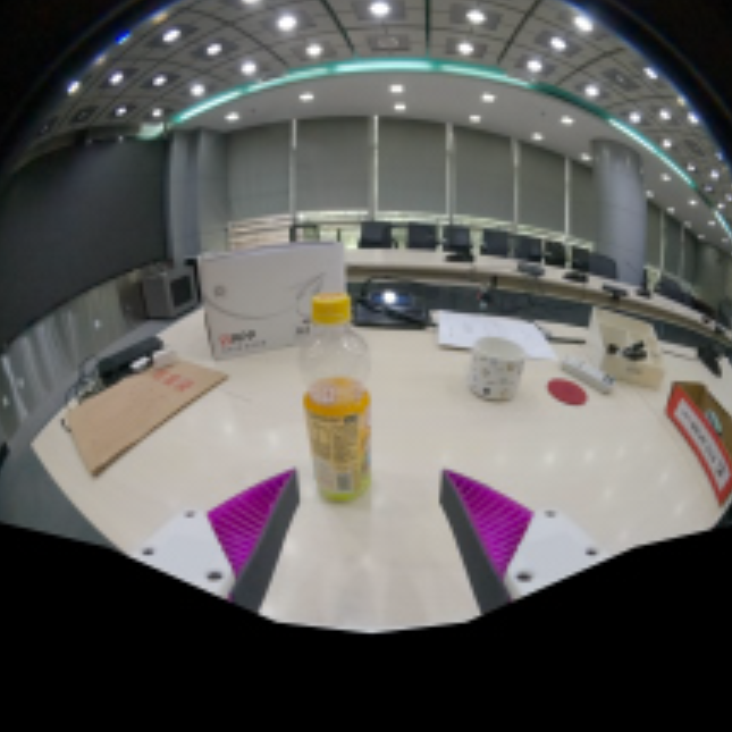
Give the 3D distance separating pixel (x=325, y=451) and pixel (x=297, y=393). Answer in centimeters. Taking depth into account, pixel (x=325, y=451) and pixel (x=297, y=393) are 24.5 cm apart.
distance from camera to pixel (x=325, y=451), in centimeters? The estimated depth of pixel (x=325, y=451) from the camera is 26.2 cm.
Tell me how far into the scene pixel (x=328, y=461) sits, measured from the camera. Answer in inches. Measured from the camera, pixel (x=328, y=461) is 10.5 in away.
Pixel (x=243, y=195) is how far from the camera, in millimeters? Measured from the camera, pixel (x=243, y=195) is 4378 mm away.
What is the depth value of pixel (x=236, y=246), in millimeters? Pixel (x=236, y=246) is at a depth of 4831 mm.
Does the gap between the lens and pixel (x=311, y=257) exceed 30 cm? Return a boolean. true
